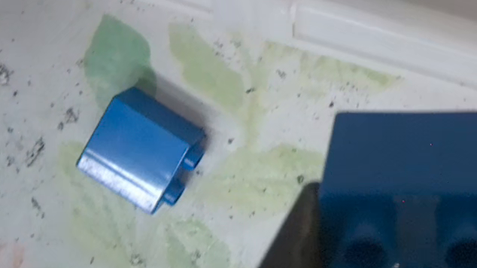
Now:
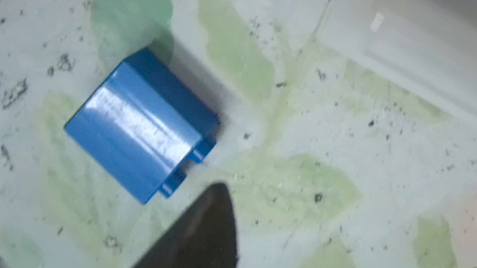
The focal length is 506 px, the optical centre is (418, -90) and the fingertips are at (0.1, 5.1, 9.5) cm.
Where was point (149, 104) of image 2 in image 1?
[141, 129]
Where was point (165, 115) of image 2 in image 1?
[155, 136]
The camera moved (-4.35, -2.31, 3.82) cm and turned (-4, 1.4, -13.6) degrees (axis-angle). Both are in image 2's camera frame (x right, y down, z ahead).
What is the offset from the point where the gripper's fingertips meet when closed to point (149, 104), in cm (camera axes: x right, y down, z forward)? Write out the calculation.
In image 1: (141, 129)
Lens distortion: small
Corrected for the turn = (141, 129) rotated by (4, -1.4, 13.6) degrees = (92, 20)
Disparity in y = 20 - 104 = -84 px
Pixels from centre = 20 - (-90) = 110 px
Depth = (focal length * move down - pixels from centre * move ahead) / disparity = (506 * (-2.31) - 110 * 3.82) / (-84) = (-1168.86 - 420.2) / (-84) = -1589.06 / (-84) = 18.9 cm
Right of the camera ≈ -10.0 cm
Down from the camera ≈ 6.7 cm
From the fingertips = (right, down, depth) - fingertips = (-10.0, 6.7, 18.9) - (0.1, 5.1, 9.5) = (-10.1, 1.6, 9.4) cm
Would the fingertips close on that exact spot? no
